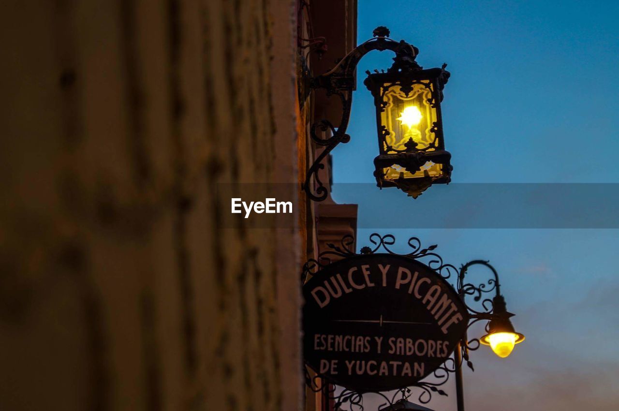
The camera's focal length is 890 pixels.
(1) Which is further into the scene, the ornate lantern at x=393, y=117 or the spot at x=158, y=217? Reply in plain English.
Solution: The ornate lantern at x=393, y=117 lies farther out.
(2) Let me know the depth of the spot at x=51, y=254. Measure in meters. Reply in plain English.
Solution: Estimated at 1.20 meters.
(3) depth from camera for the spot at x=390, y=306
Measure in meters. Reply in plain English.
Solution: 2.63 meters, roughly.
